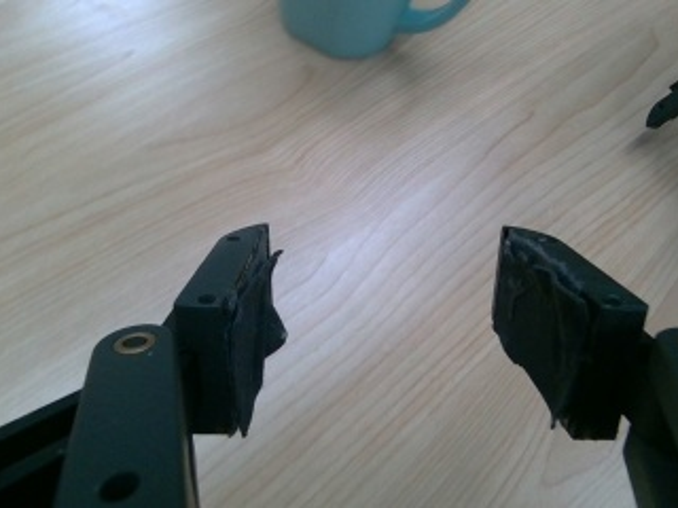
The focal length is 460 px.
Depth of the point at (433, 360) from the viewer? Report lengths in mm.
195
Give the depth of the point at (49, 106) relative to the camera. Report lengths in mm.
221
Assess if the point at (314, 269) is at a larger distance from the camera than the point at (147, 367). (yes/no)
Yes.
